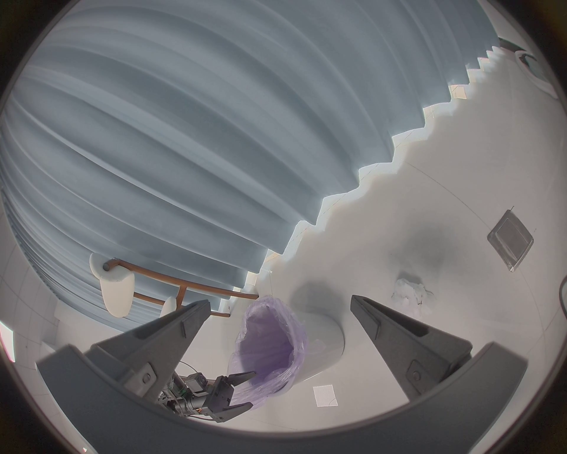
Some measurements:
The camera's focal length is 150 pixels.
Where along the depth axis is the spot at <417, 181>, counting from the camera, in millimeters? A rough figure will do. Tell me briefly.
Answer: 389 mm from the camera.
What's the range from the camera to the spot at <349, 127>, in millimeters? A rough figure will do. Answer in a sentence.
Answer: It's about 417 mm away.
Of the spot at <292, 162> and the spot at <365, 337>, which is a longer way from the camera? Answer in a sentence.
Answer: That's the spot at <292, 162>.
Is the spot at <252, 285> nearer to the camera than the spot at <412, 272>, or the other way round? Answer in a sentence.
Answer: The nearer one is the spot at <412, 272>.
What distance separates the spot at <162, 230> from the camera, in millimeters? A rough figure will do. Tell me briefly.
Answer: 531 mm.
